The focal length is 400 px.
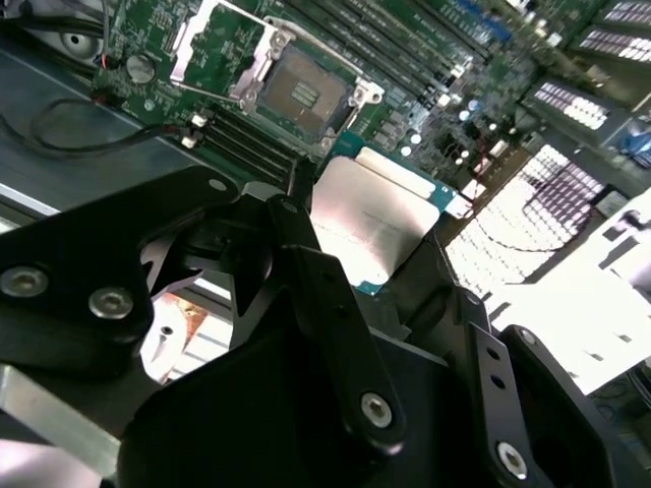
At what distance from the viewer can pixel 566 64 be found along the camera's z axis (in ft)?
0.767

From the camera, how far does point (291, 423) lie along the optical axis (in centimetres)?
6.5

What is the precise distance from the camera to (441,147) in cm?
33.1

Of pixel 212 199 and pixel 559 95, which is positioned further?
pixel 559 95

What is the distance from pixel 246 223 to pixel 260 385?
51mm

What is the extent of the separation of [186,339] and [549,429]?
0.441 metres

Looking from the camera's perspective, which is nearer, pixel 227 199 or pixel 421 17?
pixel 227 199

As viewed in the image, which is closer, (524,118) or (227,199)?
(227,199)

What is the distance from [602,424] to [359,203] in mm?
92

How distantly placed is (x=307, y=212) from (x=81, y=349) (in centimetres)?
7.0

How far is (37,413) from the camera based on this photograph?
62mm

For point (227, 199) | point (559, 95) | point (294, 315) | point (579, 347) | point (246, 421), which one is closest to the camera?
point (246, 421)

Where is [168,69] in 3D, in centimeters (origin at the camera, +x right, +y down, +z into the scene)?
(-11.7, -12.9, 30.1)

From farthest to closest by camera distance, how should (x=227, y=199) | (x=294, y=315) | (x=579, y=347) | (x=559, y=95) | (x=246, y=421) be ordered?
1. (x=579, y=347)
2. (x=559, y=95)
3. (x=227, y=199)
4. (x=294, y=315)
5. (x=246, y=421)

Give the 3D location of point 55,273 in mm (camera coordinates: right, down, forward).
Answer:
(-44, 5, 66)

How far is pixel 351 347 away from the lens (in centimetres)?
7.5

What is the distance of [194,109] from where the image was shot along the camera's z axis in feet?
1.036

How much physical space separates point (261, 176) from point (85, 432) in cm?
29.6

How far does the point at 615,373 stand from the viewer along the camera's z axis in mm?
521

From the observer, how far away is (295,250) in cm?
9.5

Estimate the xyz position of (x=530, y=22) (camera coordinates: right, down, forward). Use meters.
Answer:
(0.118, -0.125, 0.229)

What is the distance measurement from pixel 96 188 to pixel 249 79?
5.18 inches

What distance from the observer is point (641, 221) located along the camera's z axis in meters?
0.198
